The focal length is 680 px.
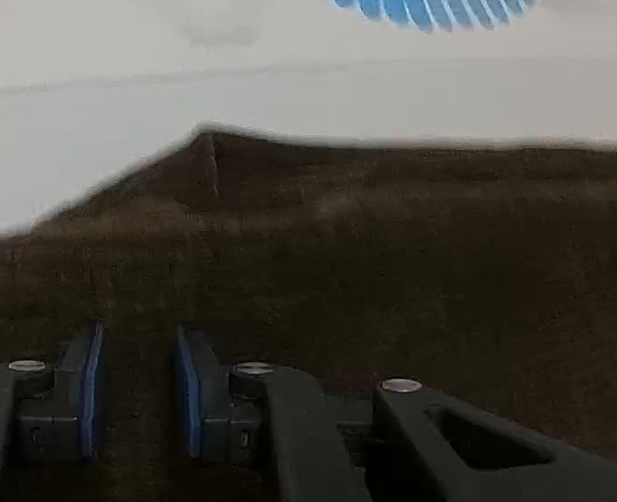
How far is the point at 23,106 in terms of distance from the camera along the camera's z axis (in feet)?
0.761

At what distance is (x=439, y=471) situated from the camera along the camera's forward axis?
80 millimetres

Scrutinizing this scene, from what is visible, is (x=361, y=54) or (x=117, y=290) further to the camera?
(x=361, y=54)

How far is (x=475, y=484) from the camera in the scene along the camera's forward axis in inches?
2.96

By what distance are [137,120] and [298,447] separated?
19.0 centimetres

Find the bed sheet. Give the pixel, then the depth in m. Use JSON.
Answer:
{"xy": [161, 3], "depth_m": 0.274}

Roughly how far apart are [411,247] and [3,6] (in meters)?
0.190

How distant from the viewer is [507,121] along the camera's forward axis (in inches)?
12.46

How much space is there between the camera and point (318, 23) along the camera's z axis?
0.300m

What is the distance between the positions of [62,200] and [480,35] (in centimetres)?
23.5

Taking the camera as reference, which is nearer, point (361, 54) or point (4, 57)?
point (4, 57)

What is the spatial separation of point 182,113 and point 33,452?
0.185 meters

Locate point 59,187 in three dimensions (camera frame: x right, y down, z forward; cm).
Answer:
(-8.7, -2.2, 22.3)

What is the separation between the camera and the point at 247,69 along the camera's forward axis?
27.6cm

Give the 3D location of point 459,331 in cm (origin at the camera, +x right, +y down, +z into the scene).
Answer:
(4.9, 2.6, 21.2)

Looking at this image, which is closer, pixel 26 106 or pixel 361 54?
pixel 26 106

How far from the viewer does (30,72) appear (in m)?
0.238

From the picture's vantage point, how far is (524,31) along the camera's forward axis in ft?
1.157
